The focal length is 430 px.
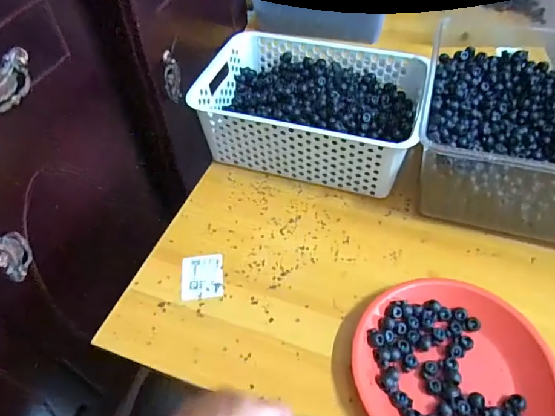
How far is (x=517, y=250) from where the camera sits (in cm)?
52.8

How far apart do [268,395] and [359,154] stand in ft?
0.977

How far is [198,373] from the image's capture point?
0.453 meters

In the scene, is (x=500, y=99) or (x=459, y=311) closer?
(x=459, y=311)

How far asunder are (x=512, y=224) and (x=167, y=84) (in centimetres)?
54.0

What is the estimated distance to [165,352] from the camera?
471 mm

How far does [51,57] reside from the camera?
1.637ft

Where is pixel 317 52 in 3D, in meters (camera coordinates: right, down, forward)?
(0.063, -0.244, 0.674)

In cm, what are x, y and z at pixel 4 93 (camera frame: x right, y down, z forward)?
(-28.5, -12.0, 44.9)

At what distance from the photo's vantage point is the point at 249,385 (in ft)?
1.454

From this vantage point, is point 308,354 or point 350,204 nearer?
point 308,354

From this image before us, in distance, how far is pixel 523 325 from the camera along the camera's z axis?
1.469 feet

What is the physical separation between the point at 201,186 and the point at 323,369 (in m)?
0.312

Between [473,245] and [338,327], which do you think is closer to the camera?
[338,327]

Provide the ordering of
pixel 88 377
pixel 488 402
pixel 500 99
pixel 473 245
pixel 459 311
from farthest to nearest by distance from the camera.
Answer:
pixel 88 377 > pixel 500 99 > pixel 473 245 > pixel 459 311 > pixel 488 402

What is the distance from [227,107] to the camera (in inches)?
26.52

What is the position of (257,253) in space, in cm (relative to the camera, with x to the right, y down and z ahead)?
(-2.5, 5.8, 54.8)

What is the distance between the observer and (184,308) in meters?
0.504

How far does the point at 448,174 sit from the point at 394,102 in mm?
184

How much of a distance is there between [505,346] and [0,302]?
579 millimetres

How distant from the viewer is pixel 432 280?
487mm

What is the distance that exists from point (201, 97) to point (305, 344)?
361 millimetres

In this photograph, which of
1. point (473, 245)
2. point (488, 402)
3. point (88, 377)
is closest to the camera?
point (488, 402)
